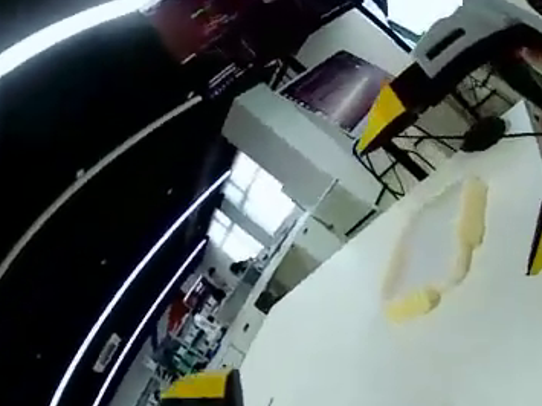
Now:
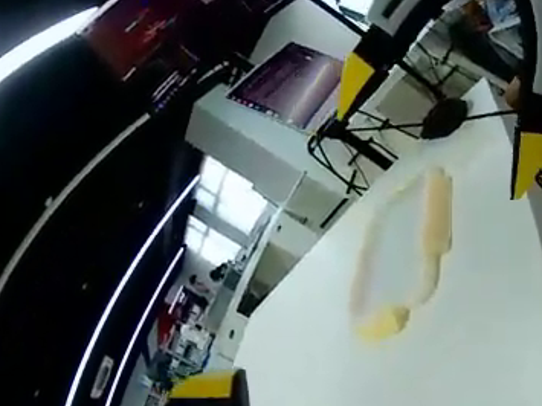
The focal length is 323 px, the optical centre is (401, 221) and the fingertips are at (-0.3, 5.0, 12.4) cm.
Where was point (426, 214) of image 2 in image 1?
[462, 213]
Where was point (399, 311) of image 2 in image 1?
[430, 293]
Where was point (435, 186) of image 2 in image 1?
[472, 192]
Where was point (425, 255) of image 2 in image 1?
[459, 244]
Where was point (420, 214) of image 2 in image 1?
[456, 212]
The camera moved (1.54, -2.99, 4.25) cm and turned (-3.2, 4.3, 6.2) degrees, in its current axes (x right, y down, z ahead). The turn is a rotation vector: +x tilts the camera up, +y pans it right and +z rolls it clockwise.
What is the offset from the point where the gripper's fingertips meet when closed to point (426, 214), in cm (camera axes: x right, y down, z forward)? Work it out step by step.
Same point in image 1: (462, 213)
Lens distortion: small
With the camera's turn undone = (462, 213) rotated by (3.2, -4.3, -6.2) degrees = (435, 190)
Disparity in y = 190 − 214 = -24 px
Pixels from centre = 190 − 221 = -31 px
Depth = (focal length × move down − pixels from centre × move ahead) ÷ disparity = (323 × (-2.99) − (-31) × 4.25) ÷ (-24) = (-965.77 − (-131.75)) ÷ (-24) = -834.02 ÷ (-24) = 34.8 cm
Right of the camera = (x − centre x) × depth ÷ focal length = (426 − 401) × 34.8 ÷ 323 = 2.7 cm
Down from the camera = (y − centre y) × depth ÷ focal length = (214 − 221) × 34.8 ÷ 323 = -0.8 cm
From the fingertips = (right, down, depth) − fingertips = (2.7, -0.8, 34.8) − (-0.3, 5.0, 12.4) = (3.0, -5.8, 22.4) cm
Between the fingers? no
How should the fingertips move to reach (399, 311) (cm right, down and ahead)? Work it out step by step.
Same point in image 1: (430, 293)
Lens distortion: small
With the camera's turn undone = (430, 293) rotated by (3.2, -4.3, -6.2) degrees = (412, 272)
Disparity in y = 272 − 311 = -39 px
Pixels from centre = 272 − 221 = 51 px
Depth = (focal length × move down − pixels from centre × move ahead) ÷ disparity = (323 × (-2.99) − 51 × 4.25) ÷ (-39) = (-965.77 − 216.75) ÷ (-39) = -1182.52 ÷ (-39) = 30.3 cm
Right of the camera ≈ -0.2 cm
Down from the camera ≈ 8.7 cm
From the fingertips = (right, down, depth) − fingertips = (-0.2, 8.7, 30.3) − (-0.3, 5.0, 12.4) = (0.1, 3.7, 17.9) cm
Between the fingers? no
